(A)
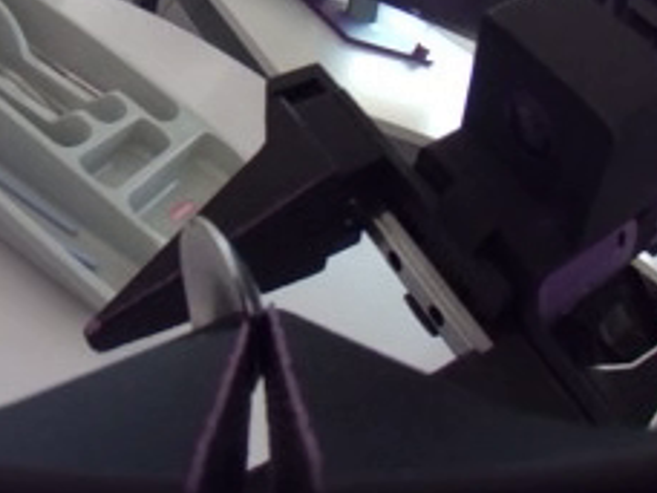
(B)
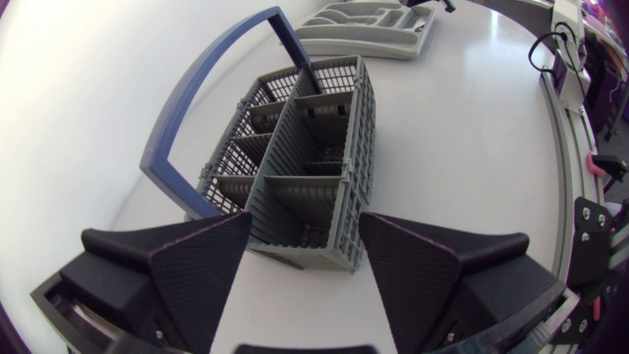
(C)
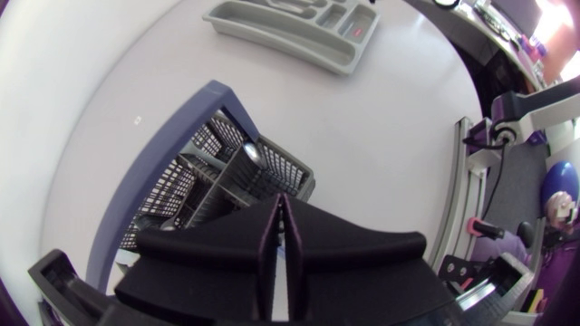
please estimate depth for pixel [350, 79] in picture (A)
114.2 centimeters
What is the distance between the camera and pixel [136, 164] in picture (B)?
53.9 centimeters
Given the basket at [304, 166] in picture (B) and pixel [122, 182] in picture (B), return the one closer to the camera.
the basket at [304, 166] in picture (B)
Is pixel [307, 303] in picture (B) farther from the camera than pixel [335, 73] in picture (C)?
no
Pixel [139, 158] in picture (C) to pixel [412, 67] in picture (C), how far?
51.7 centimeters
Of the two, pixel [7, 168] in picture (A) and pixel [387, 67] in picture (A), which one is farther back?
pixel [387, 67] in picture (A)
